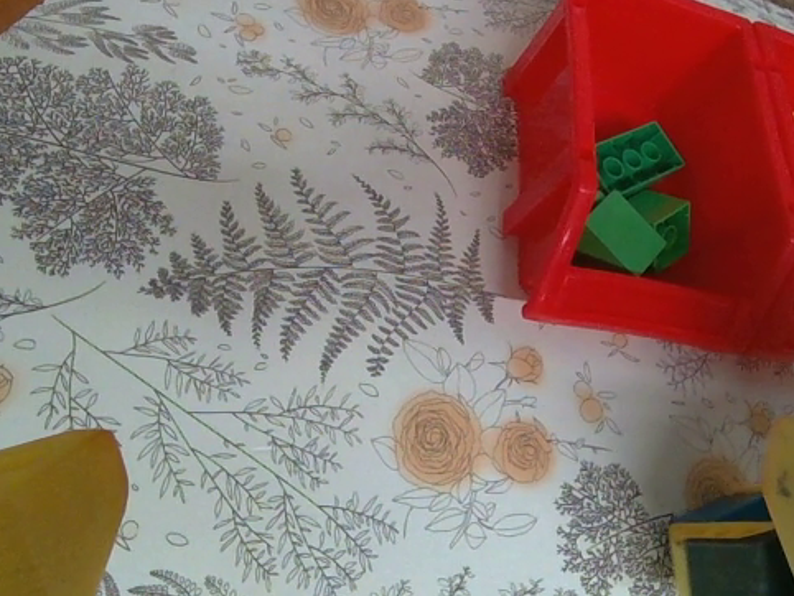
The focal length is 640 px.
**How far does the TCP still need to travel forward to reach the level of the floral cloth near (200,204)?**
approximately 19.2 cm

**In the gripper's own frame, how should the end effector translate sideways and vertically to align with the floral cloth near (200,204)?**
10.6 cm left, 4.7 cm down

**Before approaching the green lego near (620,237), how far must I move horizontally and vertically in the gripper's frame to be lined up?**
9.1 cm right, 7.3 cm down

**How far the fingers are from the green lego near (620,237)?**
approximately 24.1 cm

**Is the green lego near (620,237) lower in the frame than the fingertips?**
no

